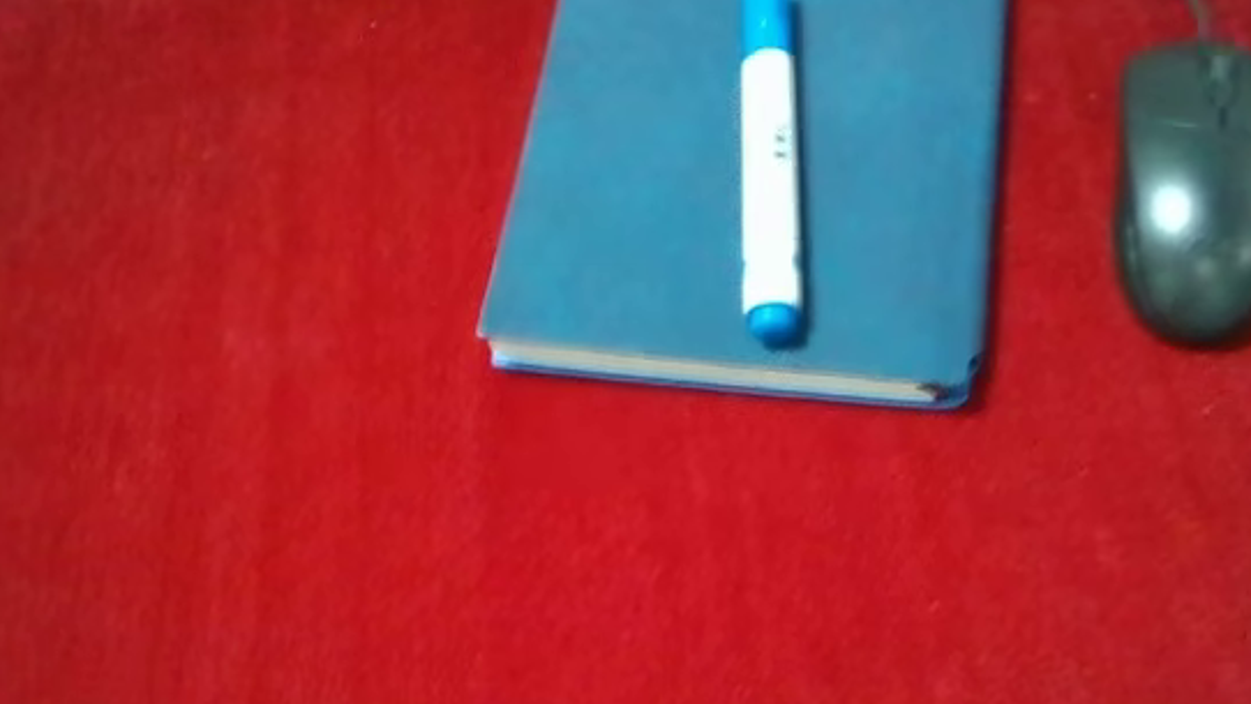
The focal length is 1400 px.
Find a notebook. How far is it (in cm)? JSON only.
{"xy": [619, 185], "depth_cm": 46.2}
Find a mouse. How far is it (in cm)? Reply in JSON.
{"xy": [1215, 185], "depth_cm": 42.2}
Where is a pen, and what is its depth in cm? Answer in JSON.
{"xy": [765, 151], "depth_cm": 44.6}
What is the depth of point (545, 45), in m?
0.518
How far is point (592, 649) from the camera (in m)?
0.408
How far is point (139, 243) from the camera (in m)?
0.494
